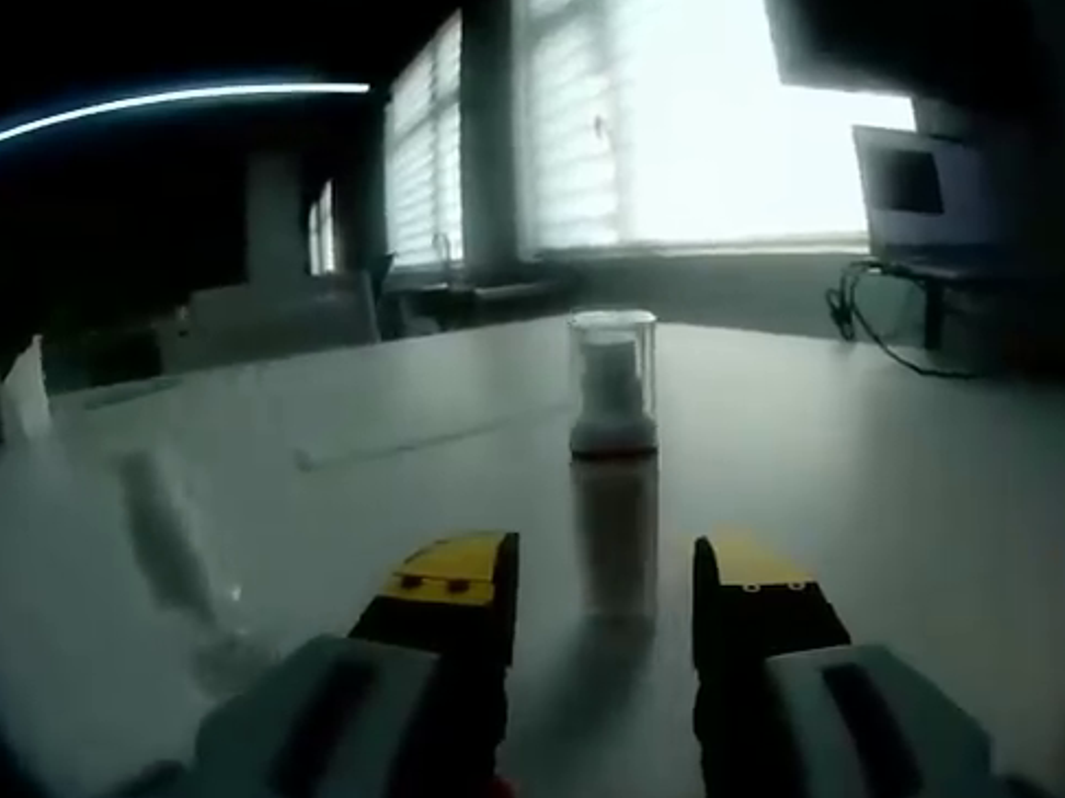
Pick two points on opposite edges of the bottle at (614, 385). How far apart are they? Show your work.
Real size ≈ 2.3 cm
Opposite edges: (578, 386), (653, 384)
Apparent size = √((653 - 578)² + (386 - 384)²) = 75 px
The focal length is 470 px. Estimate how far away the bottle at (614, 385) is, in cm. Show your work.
Depth = focal length × real size / apparent size = 470 × 2.3 / 75 = 14.4 cm
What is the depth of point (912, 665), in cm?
10.9
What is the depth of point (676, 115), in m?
1.389
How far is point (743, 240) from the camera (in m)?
1.295
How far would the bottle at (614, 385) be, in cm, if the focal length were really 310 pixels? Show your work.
Depth = focal length × real size / apparent size = 310 × 2.3 / 75 = 9.5 cm
